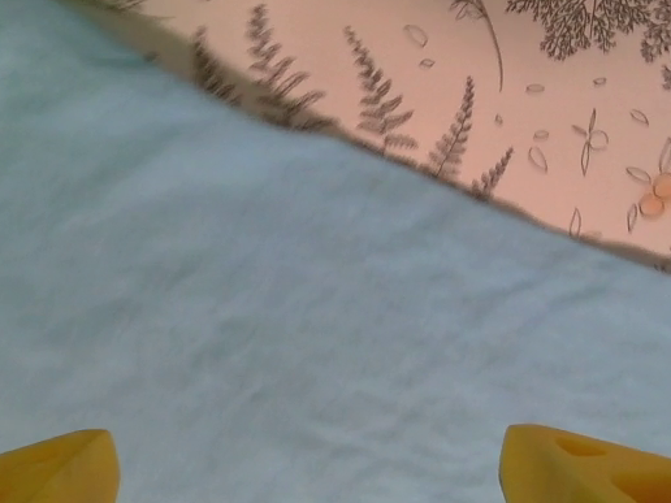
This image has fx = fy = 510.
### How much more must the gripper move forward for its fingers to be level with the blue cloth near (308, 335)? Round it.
Roughly 0.09 meters.

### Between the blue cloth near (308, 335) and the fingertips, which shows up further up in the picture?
The blue cloth near (308, 335).

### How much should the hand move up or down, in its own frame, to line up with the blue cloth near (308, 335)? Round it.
0.04 meters down.

